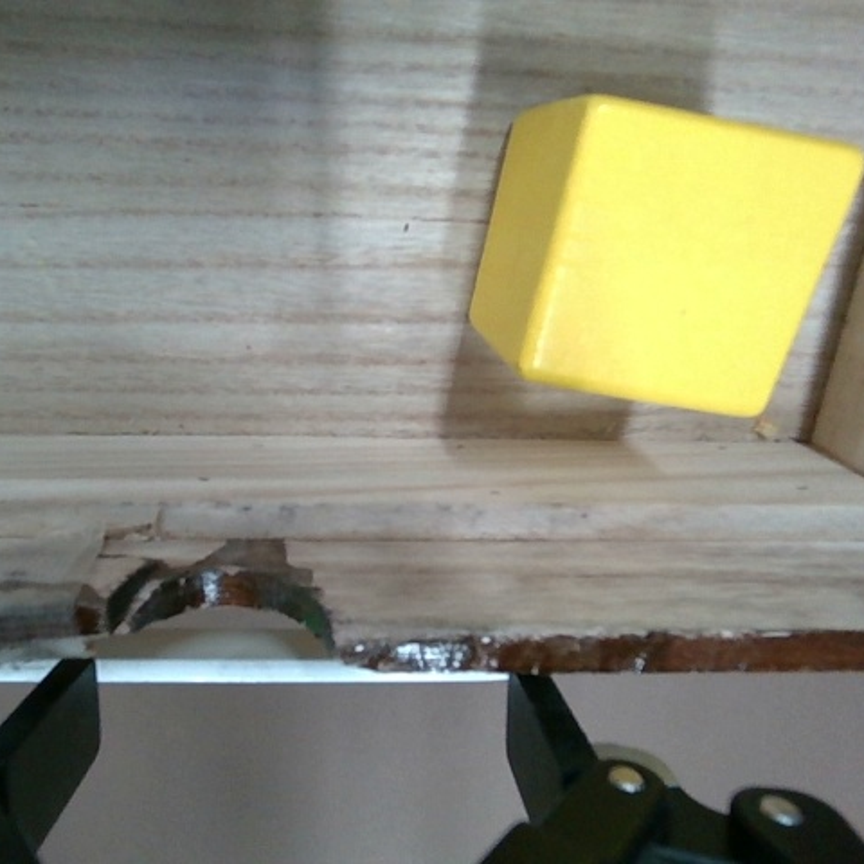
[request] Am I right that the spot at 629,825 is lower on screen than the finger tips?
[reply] Yes.
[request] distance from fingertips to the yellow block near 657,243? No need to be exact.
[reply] ~12 centimetres.
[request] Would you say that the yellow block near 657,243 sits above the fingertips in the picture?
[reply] Yes.
